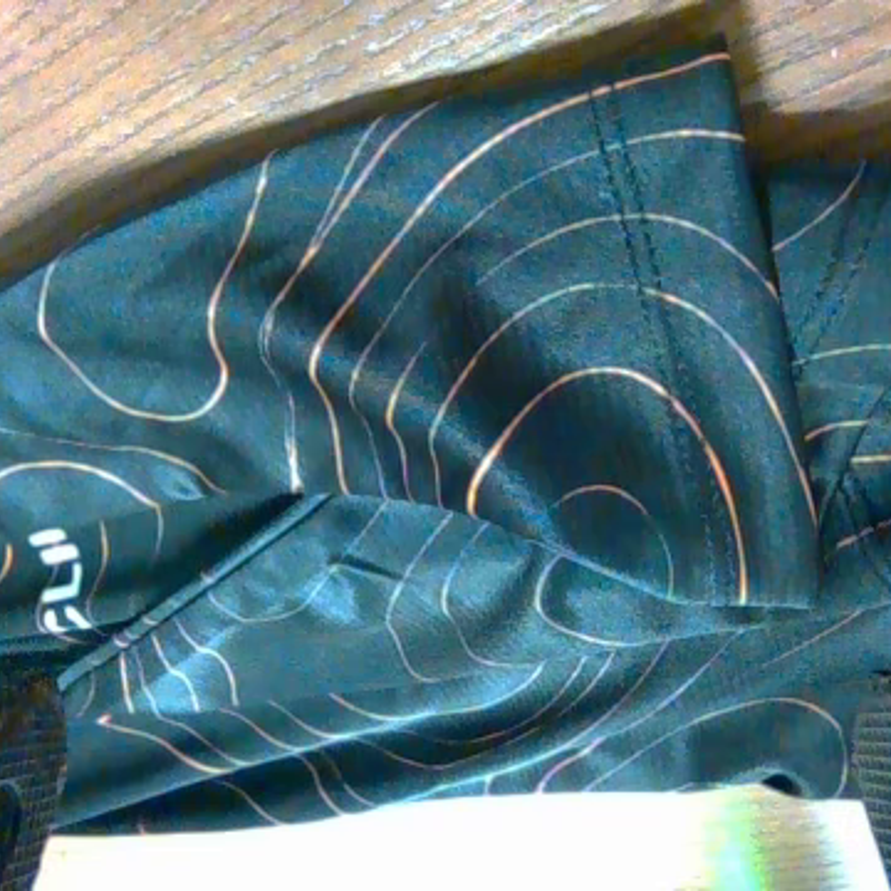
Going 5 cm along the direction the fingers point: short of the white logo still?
Yes

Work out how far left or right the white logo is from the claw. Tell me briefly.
Probably 10.3 cm left.

